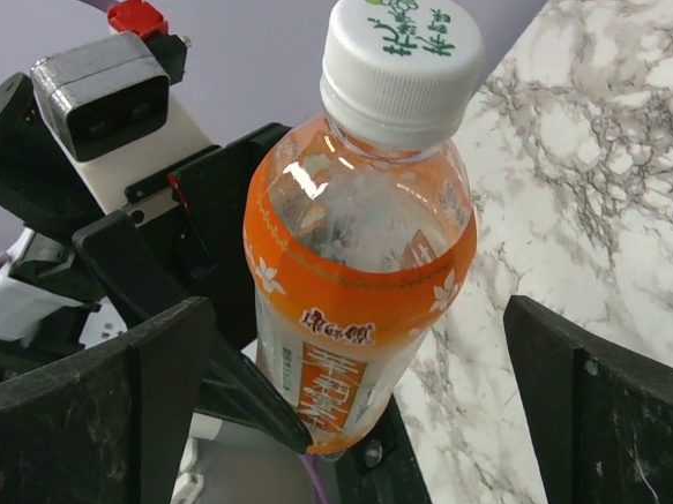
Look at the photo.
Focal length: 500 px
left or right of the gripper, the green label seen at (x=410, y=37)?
Right

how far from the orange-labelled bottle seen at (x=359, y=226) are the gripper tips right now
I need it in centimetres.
4.4 centimetres

